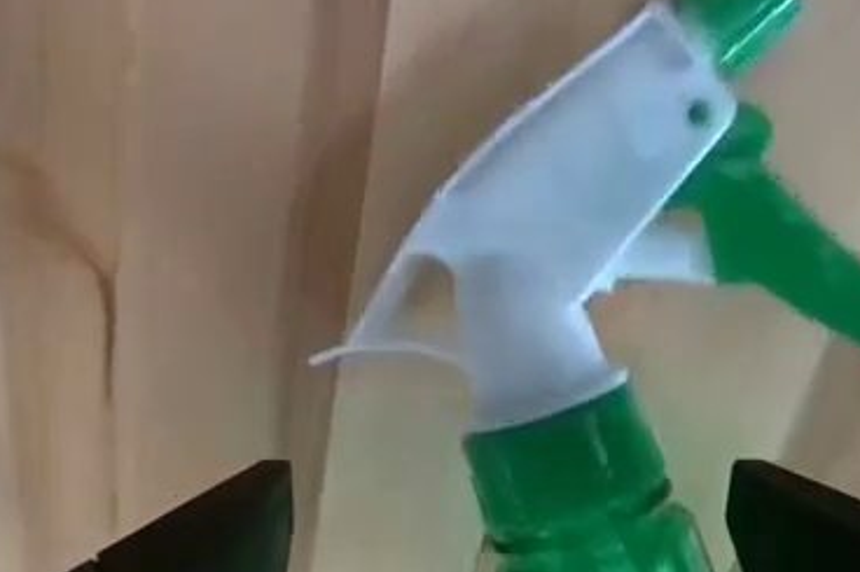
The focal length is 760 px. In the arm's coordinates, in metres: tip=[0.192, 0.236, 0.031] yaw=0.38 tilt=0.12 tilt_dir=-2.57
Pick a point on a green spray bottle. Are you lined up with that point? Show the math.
Green spray bottle: at (613, 568)
Spot straight below the gripper: (529, 458)
Error right in the image ≈ 0.014 m
Error up in the image ≈ -0.016 m
Image right, in the arm's axes = (cos(yaw), sin(yaw)) = (cos(0.38), sin(0.38)) = (0.929, 0.371)
Image up, in the arm's axes = (-sin(yaw), cos(yaw)) = (-0.371, 0.929)
Move = error right × image right + error up × image up = 0.014 × (0.929, 0.371) + (-0.016) × (-0.371, 0.929) = (0.019, -0.010) m
New position = tip + move = (0.192, 0.236) + (0.019, -0.010) = (0.211, 0.226) m
Distance to move = √(0.019² + (-0.010)²) = 0.021 m
Lined up (within 0.02 m)? 0.021 ≥ 0.02, so no
